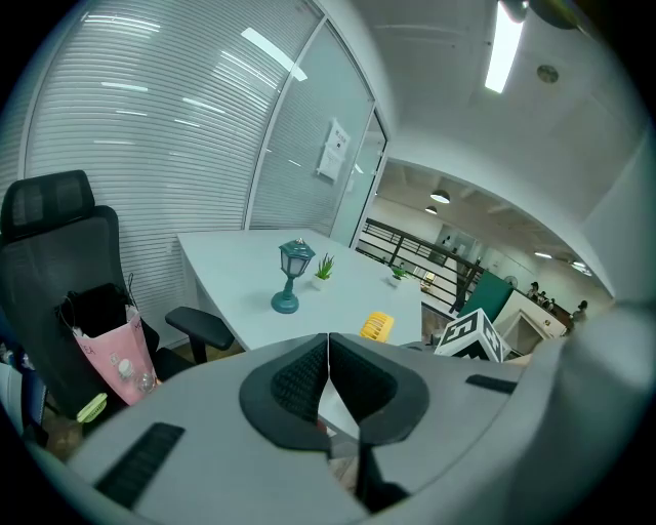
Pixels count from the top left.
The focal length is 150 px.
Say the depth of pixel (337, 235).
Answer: 2.13 m
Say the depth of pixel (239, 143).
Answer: 0.60 m
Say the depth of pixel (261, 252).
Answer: 0.65 m
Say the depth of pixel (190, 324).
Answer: 0.32 m
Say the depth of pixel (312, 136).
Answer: 0.95 m
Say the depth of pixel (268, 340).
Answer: 0.28 m
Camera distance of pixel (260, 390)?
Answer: 0.04 m
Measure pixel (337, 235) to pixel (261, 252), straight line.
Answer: 1.57 m
